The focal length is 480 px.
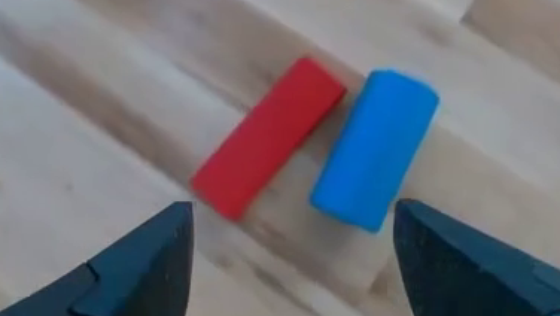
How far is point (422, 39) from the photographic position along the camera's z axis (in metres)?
0.220

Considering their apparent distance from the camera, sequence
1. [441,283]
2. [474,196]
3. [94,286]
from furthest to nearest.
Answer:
[474,196] > [441,283] > [94,286]

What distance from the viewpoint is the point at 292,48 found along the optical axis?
8.78 inches

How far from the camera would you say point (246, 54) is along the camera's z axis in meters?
0.224

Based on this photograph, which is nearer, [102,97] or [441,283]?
[441,283]

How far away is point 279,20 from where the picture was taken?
224 mm

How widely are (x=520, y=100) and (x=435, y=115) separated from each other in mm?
37

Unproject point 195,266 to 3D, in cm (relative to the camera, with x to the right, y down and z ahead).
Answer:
(-3.8, 4.8, 21.6)

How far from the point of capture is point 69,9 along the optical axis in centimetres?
23.0

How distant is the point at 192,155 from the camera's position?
0.724 ft

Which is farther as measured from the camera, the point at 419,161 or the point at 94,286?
the point at 419,161

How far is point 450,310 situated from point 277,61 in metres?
0.158

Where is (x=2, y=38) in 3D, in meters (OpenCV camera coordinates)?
(-0.139, -0.060, 0.230)

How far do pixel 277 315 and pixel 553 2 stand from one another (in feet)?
0.608

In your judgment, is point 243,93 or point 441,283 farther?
point 243,93

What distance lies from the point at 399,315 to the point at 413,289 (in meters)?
0.122

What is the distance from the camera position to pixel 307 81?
20.7cm

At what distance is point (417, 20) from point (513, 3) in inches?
1.68

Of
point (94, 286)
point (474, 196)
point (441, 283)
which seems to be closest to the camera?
point (94, 286)

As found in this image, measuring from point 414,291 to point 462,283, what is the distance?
0.061 ft

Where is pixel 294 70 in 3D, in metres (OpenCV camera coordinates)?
(0.006, -0.038, 0.208)

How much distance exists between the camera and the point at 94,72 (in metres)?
0.226

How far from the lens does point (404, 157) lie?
192 millimetres
